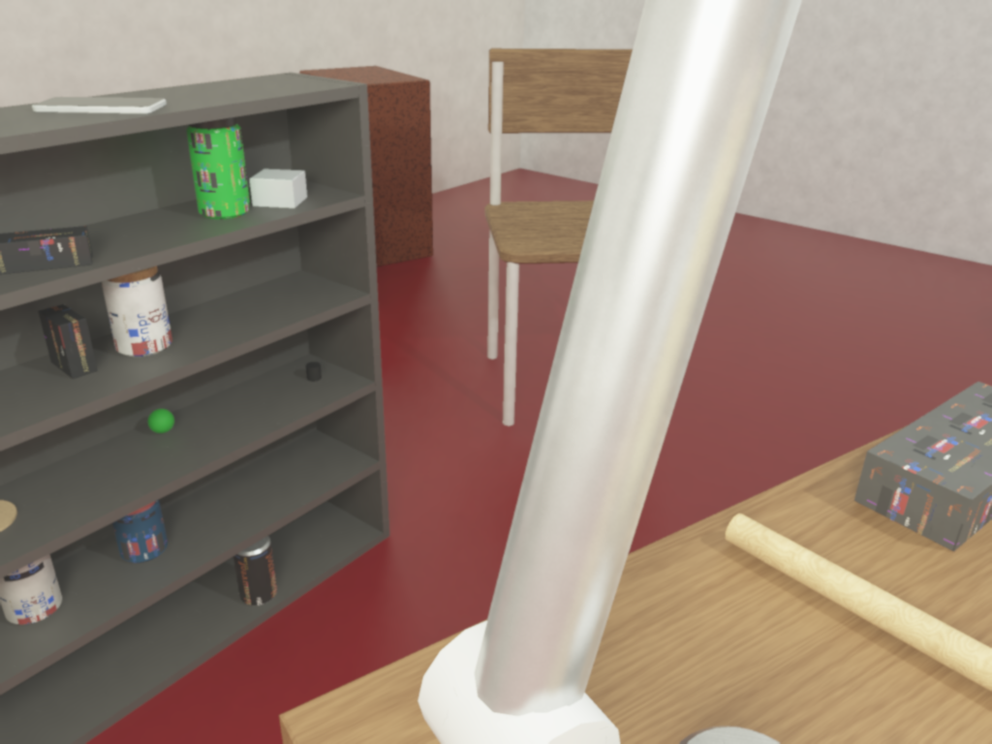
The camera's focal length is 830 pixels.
How far does the box at column 936, row 471 lie from the point of view of this shot in millimeters? 680 millimetres
Depth reading at the point at column 123, row 511 in millimeters? 1182 millimetres
Which is closer to the camera if you compare the point at column 458, row 470 and the point at column 741, row 182? The point at column 741, row 182
Give the depth of the point at column 155, row 77 relative to the camera. Give it in millimeters. 2772 millimetres
